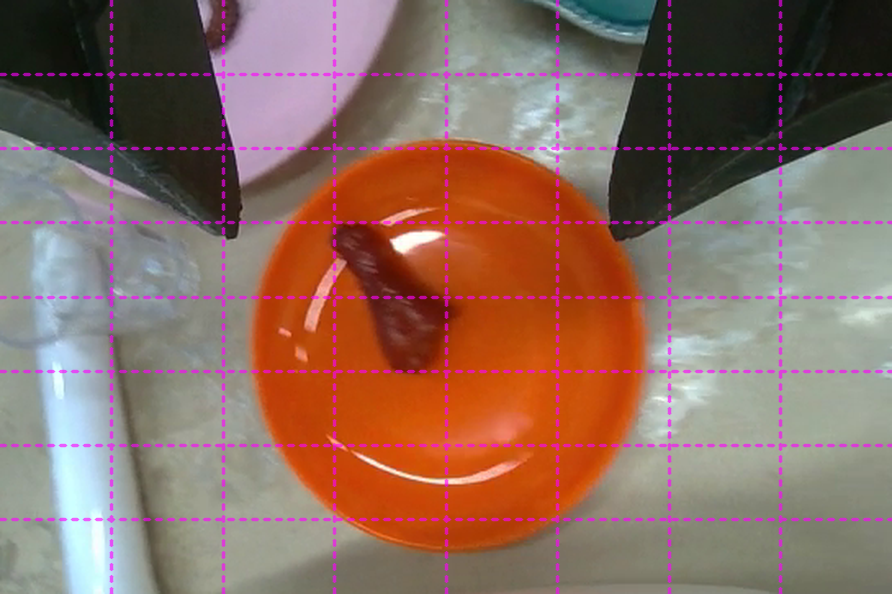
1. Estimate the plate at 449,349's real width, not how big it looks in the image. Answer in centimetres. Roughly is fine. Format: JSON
{"estimate_cm": 15}
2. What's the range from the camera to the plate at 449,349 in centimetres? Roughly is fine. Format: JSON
{"estimate_cm": 24}
